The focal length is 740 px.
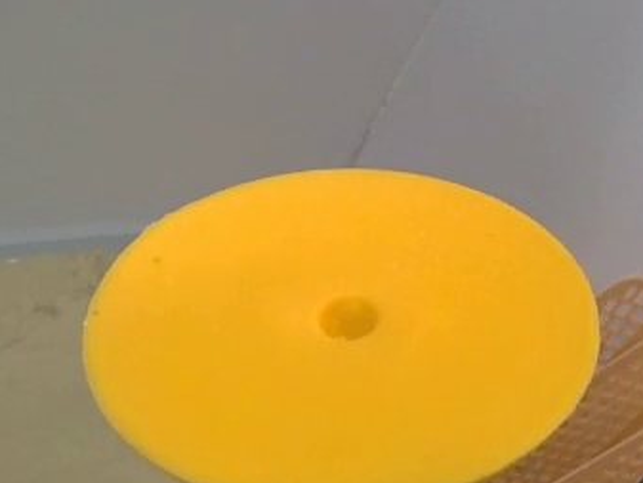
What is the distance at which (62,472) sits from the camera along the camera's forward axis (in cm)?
60.7

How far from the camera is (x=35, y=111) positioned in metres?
0.709

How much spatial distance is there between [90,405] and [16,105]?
0.272 meters

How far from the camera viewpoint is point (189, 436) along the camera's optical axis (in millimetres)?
94

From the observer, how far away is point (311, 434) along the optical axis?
0.306 ft

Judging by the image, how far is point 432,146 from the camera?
0.941 metres

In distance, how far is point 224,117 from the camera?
33.32 inches

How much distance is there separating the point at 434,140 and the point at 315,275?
84.6 centimetres

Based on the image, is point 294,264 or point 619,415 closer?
point 294,264

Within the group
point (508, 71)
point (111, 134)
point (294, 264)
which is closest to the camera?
point (294, 264)

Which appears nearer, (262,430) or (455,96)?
(262,430)

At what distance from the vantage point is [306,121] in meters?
0.926

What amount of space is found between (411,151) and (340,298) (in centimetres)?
87.1

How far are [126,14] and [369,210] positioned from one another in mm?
624

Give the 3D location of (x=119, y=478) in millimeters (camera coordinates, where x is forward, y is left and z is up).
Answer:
(623, 168, -198)

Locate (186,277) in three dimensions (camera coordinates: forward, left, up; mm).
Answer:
(116, 20, -6)

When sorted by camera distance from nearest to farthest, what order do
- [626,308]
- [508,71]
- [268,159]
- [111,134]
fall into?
[626,308]
[111,134]
[508,71]
[268,159]

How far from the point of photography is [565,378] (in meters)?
0.096

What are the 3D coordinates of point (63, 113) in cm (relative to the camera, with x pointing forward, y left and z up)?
(72.7, 23.6, 11.6)

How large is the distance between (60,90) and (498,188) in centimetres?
48.1

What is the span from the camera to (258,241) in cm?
12.2

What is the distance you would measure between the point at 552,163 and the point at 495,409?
77.7cm

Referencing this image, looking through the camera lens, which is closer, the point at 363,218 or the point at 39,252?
the point at 363,218
